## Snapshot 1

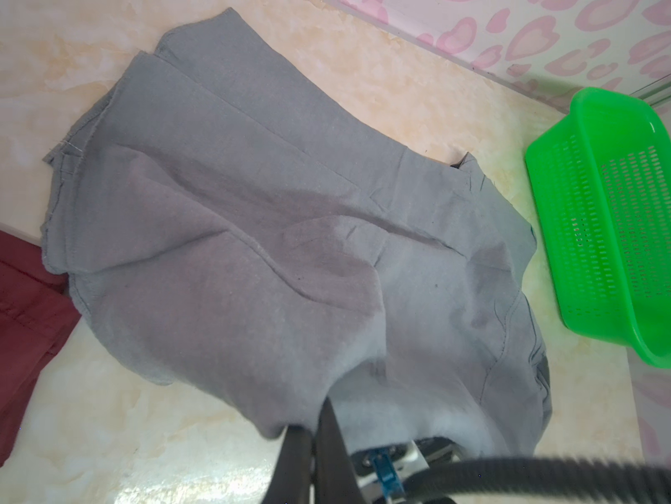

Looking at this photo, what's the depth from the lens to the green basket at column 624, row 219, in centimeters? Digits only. 57.5
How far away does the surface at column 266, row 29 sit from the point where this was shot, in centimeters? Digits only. 34.3
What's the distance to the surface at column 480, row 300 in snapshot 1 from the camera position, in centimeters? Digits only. 40.7
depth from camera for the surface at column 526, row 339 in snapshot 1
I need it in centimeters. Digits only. 42.0
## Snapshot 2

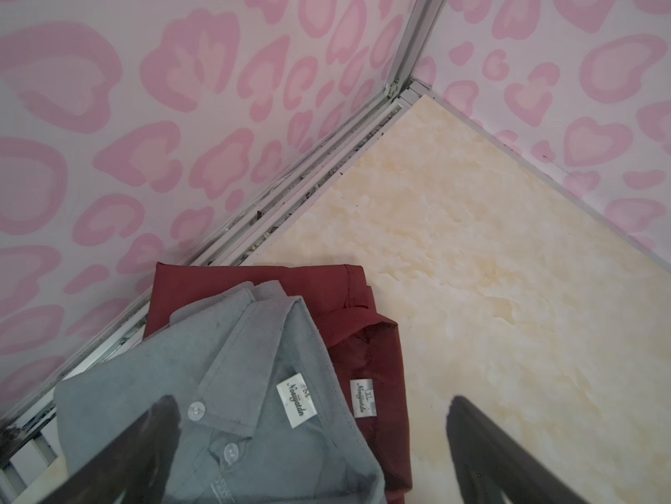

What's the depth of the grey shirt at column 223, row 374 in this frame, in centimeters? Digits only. 21.6
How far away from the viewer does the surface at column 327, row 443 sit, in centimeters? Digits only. 22.3
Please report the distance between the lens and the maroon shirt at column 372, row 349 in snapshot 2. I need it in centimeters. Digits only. 29.9
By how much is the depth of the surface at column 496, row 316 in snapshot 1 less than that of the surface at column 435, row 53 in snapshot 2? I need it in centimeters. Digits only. 7.3
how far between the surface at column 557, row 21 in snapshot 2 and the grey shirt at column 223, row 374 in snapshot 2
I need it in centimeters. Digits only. 53.5
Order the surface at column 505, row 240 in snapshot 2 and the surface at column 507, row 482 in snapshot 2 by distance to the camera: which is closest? surface at column 507, row 482 in snapshot 2
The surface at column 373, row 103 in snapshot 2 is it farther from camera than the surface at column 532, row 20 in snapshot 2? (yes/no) Yes.
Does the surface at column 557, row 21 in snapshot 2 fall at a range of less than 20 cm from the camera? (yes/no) No.
